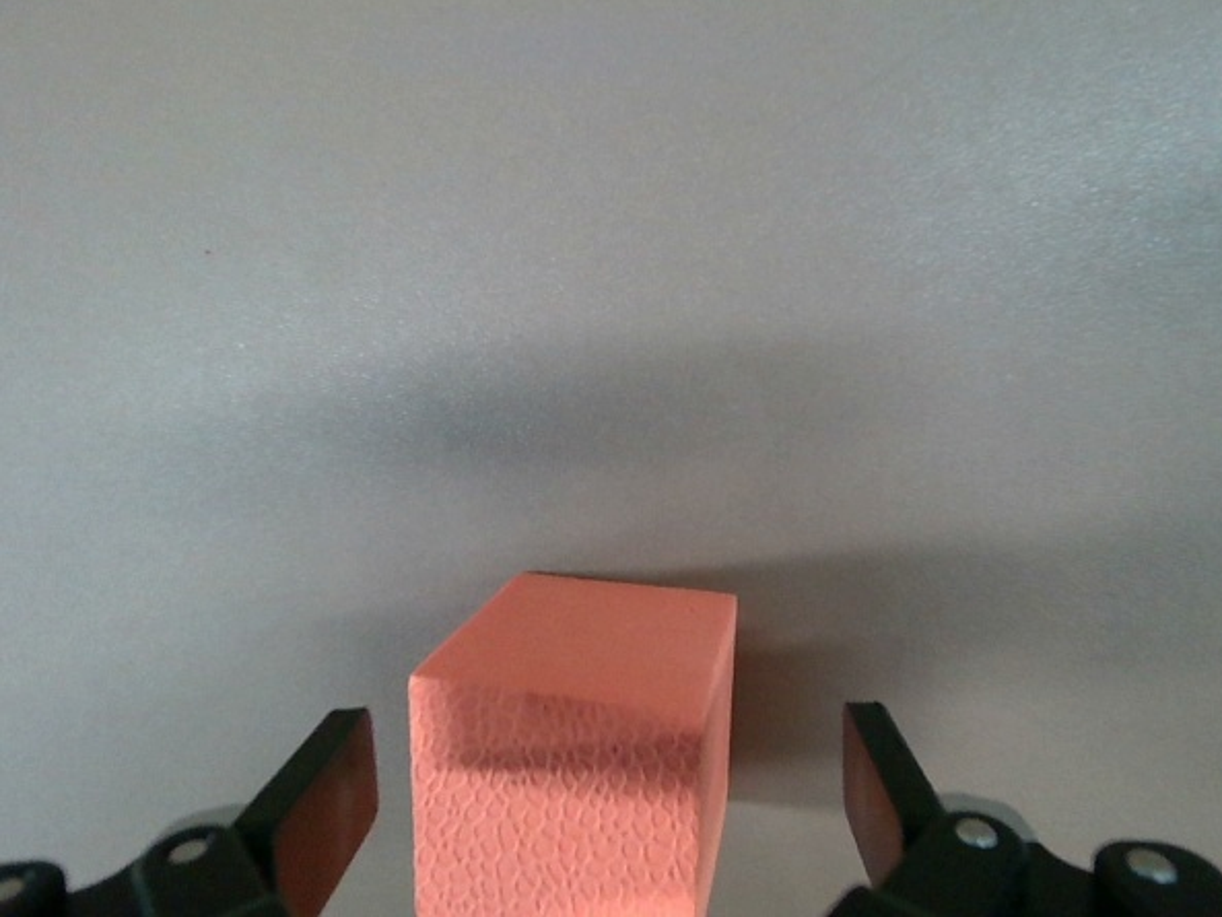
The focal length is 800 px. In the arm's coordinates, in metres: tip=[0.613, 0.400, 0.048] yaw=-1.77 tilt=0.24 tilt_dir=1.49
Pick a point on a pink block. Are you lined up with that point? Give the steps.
Pink block: at (569, 711)
Going straight down, the gripper lands at: (611, 716)
Offset right in the picture ≈ -0.005 m
Offset up in the picture ≈ 0.008 m
Picture right, in the arm's axes = (cos(yaw), sin(yaw)) = (cos(-1.77), sin(-1.77)) = (-0.198, -0.980)
Picture up, in the arm's axes = (-sin(yaw), cos(yaw)) = (0.980, -0.198)
Move = offset right · picture right + offset up · picture up = -0.005 · (-0.198, -0.980) + 0.008 · (0.980, -0.198) = (0.009, 0.003) m
Goal = tip + move = (0.613, 0.400) + (0.009, 0.003) = (0.622, 0.403) m
Length of the move = √(0.009² + 0.003²) = 0.009 m
Lined up (within 0.02 m)? 0.009 < 0.02, so yes
